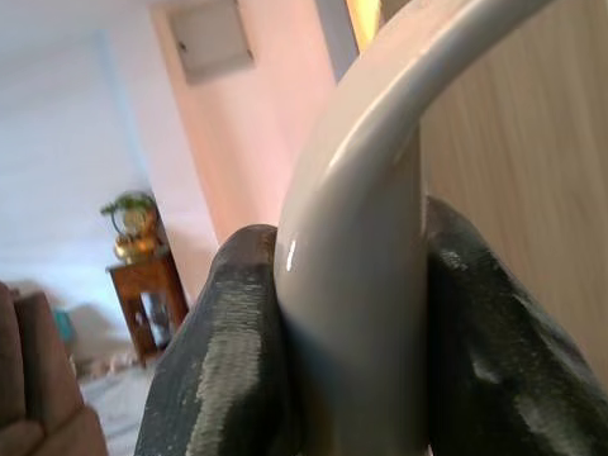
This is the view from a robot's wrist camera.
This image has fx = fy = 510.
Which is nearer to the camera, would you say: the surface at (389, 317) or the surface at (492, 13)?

the surface at (389, 317)

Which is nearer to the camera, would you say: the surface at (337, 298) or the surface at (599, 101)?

the surface at (337, 298)

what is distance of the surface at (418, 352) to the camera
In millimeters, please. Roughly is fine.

69 millimetres

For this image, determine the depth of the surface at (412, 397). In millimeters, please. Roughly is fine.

71 millimetres

